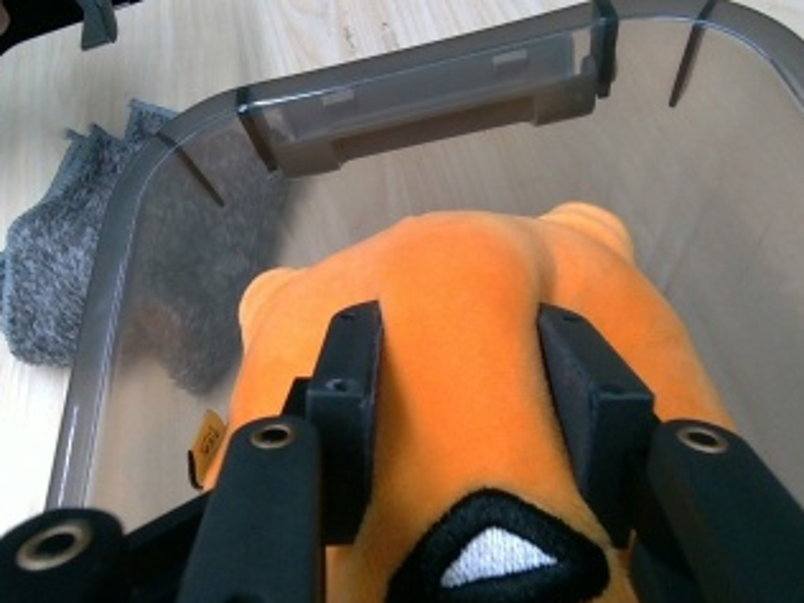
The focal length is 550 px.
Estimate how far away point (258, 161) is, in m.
0.154
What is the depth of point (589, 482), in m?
0.081
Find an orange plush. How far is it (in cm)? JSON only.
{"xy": [461, 270], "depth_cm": 12.1}
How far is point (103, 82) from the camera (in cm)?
37.8
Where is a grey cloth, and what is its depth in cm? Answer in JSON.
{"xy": [34, 283], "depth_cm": 25.8}
